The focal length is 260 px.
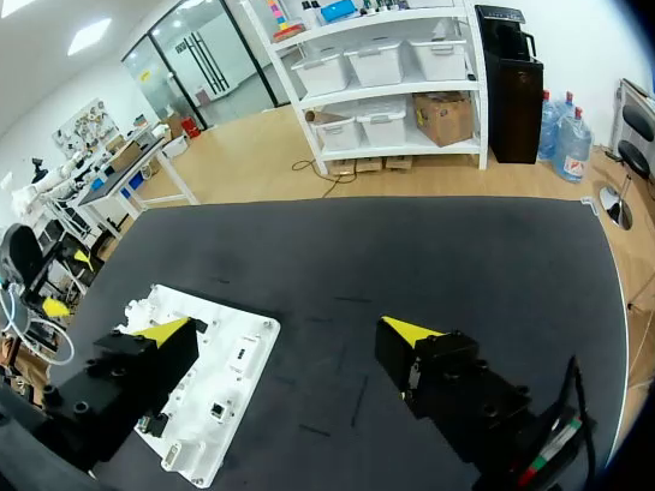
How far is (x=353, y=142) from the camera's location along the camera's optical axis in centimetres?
151.3

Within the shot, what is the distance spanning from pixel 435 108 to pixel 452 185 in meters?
0.438

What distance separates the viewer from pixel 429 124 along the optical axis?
1250 mm

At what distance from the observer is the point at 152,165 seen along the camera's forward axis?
3.115 meters

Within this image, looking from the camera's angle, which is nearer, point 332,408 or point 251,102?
point 332,408

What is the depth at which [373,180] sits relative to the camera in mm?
1526

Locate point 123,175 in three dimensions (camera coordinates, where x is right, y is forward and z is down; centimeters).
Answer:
(-139.1, 128.4, -47.4)

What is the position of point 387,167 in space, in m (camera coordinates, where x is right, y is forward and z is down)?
(0.386, 1.522, -0.485)

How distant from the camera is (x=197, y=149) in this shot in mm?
3028

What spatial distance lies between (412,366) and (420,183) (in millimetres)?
1461

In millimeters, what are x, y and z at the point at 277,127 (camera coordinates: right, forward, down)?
(-529, 2535, -1290)

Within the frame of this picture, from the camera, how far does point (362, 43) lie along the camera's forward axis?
114.8 centimetres

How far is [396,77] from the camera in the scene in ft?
3.443

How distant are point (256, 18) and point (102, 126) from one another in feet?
10.697

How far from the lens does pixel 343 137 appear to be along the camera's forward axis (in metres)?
1.497

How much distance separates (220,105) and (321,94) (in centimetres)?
252.7

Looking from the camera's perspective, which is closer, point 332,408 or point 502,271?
point 332,408

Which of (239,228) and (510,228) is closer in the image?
(510,228)

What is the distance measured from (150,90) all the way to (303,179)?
11.198ft

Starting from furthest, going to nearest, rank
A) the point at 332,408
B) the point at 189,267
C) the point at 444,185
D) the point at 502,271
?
the point at 444,185, the point at 189,267, the point at 502,271, the point at 332,408

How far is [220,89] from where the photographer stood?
276.9 centimetres

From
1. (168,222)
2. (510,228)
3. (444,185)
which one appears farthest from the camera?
(444,185)

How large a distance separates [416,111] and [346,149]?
0.525 metres
